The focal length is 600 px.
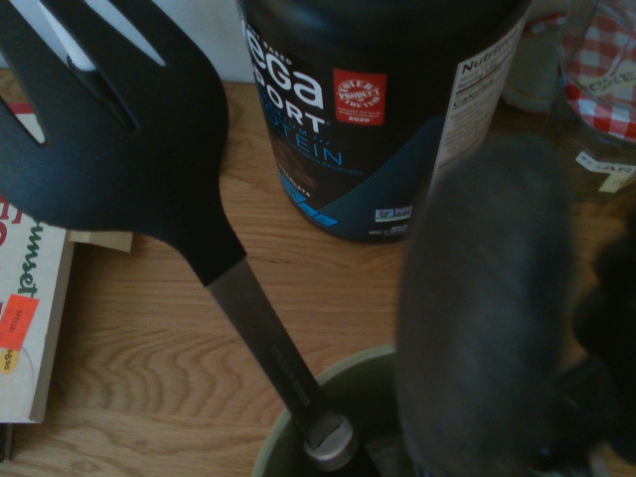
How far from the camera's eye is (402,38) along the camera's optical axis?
0.216 meters

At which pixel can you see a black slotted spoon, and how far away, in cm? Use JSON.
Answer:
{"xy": [109, 129], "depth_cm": 15.0}

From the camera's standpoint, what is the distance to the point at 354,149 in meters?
0.285

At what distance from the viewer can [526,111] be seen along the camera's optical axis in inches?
16.72

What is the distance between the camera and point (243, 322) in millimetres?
190

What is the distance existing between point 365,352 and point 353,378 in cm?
1.5

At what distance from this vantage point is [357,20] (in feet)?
0.696

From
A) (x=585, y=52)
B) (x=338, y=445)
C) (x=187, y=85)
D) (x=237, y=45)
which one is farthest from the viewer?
(x=237, y=45)

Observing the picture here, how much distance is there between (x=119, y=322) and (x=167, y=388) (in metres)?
0.054

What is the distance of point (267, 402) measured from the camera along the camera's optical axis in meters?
0.363

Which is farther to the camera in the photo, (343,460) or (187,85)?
(343,460)

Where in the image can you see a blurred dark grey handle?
(487, 318)

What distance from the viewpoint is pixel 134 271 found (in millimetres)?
398

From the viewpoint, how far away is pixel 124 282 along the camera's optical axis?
15.58 inches

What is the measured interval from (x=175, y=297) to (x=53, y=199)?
247 mm

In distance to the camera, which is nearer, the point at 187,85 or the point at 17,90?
the point at 187,85

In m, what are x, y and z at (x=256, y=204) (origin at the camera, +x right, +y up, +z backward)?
(-0.043, 0.020, -0.412)

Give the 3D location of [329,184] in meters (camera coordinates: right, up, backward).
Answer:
(0.005, 0.026, -0.327)

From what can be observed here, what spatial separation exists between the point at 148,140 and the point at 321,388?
11.8 centimetres
